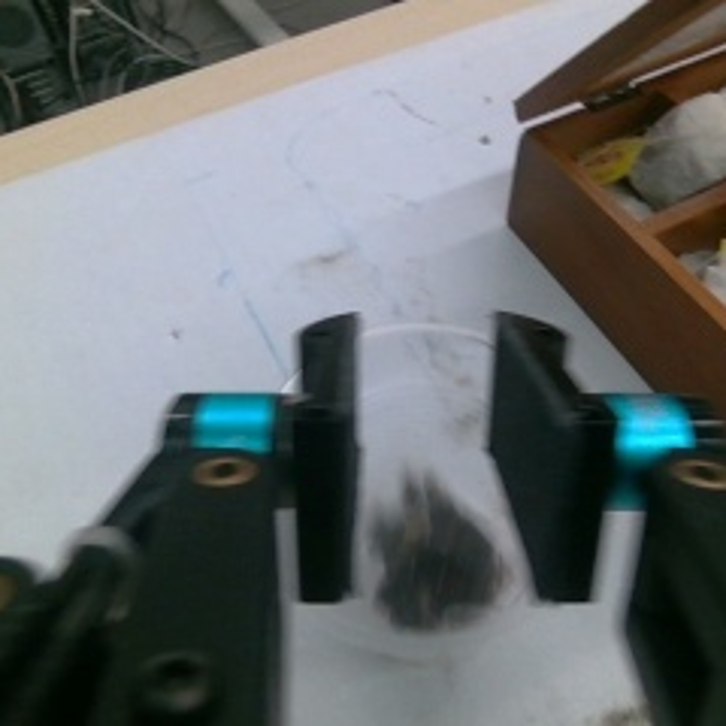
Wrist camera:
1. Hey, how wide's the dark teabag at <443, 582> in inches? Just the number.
1.7
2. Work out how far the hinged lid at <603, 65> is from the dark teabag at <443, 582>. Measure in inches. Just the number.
6.7
